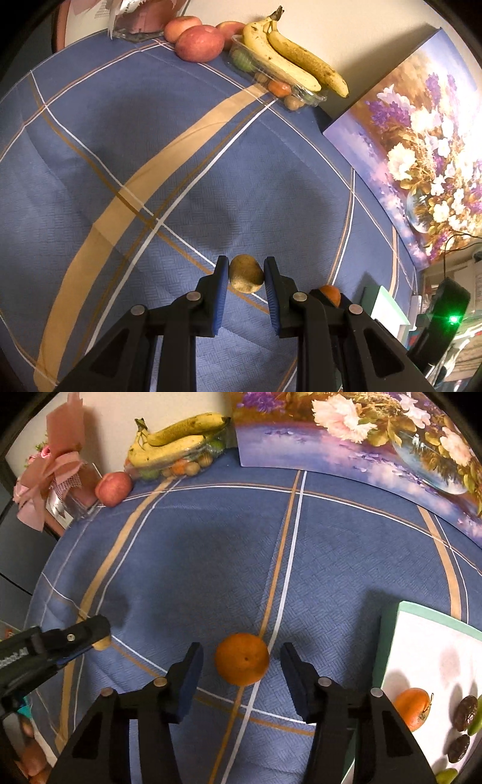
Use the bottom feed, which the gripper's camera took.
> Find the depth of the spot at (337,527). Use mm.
approx. 156 mm
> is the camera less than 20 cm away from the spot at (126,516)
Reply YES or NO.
NO
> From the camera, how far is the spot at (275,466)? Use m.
approx. 0.22 m
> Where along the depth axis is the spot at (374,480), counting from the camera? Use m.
approx. 0.17 m
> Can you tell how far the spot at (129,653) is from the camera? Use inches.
approx. 6 in
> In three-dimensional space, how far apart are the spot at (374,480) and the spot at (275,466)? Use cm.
approx. 15 cm
